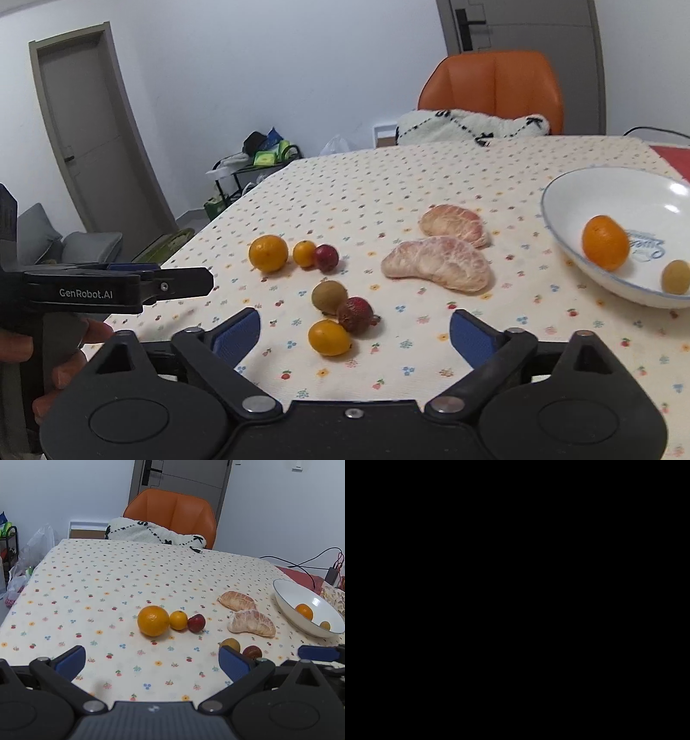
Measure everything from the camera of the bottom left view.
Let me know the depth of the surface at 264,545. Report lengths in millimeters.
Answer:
1334 millimeters
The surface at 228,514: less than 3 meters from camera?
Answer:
yes
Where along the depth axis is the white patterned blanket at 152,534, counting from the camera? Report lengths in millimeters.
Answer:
902 millimeters
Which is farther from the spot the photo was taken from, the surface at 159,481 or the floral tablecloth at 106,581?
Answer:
the surface at 159,481
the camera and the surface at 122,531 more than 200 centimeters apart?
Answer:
no
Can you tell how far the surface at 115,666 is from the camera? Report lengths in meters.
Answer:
0.194 meters
